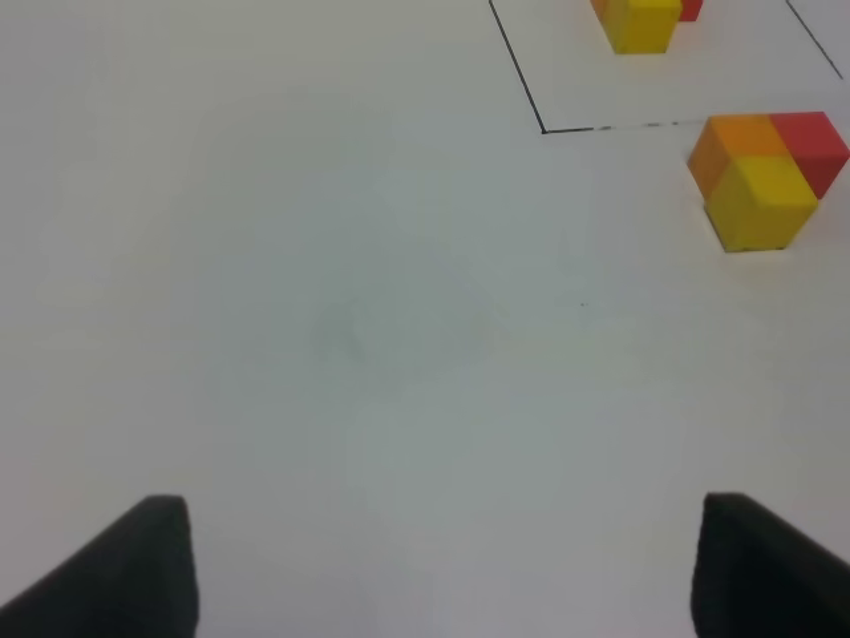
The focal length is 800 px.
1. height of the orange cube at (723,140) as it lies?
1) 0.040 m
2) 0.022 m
1
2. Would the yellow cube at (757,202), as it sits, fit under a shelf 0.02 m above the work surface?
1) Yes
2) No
2
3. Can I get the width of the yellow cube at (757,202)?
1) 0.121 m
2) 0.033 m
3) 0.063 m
3
